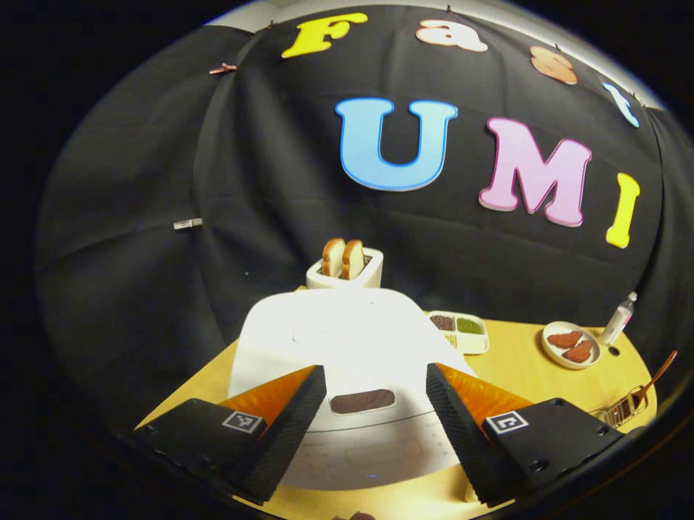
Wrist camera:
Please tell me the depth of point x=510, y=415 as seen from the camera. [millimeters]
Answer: I'd estimate 56 mm.
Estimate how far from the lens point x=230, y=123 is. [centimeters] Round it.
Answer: Somewhere near 59 cm.
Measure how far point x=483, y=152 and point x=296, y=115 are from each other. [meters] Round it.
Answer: Just about 0.56 m.
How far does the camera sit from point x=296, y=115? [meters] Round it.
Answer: Its depth is about 0.57 m.
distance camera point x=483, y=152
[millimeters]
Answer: Depth: 462 mm.
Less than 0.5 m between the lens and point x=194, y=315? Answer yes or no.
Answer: No
